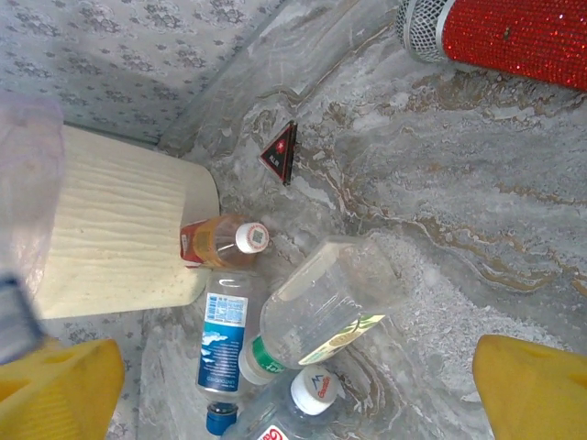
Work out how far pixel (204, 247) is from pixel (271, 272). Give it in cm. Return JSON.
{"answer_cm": 7.6}

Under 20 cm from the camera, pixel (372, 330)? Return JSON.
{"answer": false}

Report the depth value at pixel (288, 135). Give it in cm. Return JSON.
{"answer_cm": 37.3}

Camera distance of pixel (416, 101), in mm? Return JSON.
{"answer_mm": 262}

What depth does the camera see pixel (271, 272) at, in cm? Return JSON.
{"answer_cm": 38.2}

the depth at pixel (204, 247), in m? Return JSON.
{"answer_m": 0.383}

